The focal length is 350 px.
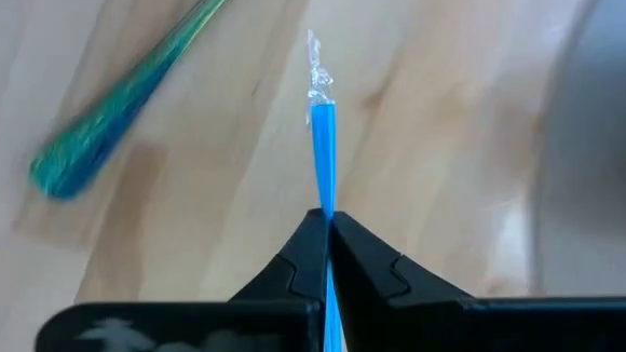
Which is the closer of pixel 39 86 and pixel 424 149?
pixel 39 86

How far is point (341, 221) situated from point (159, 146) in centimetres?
7.9

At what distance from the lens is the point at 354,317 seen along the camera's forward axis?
0.08 metres

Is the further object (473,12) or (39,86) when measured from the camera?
(473,12)

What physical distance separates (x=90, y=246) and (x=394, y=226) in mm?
127

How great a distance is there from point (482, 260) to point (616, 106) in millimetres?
114

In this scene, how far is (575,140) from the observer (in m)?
0.19

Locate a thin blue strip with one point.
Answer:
(324, 150)

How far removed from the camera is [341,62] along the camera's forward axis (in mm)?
149

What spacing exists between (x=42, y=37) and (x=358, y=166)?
0.423 ft

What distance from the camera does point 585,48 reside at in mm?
185

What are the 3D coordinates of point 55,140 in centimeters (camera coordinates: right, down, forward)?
(-9.3, -1.3, 12.2)

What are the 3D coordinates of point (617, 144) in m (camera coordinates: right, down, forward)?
(0.169, -0.018, 0.198)

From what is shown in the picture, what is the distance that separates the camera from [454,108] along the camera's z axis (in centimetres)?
16.7

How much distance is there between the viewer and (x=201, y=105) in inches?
5.33

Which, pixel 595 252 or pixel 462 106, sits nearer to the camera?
pixel 462 106

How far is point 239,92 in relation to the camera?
0.456 ft

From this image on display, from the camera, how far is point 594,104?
190mm
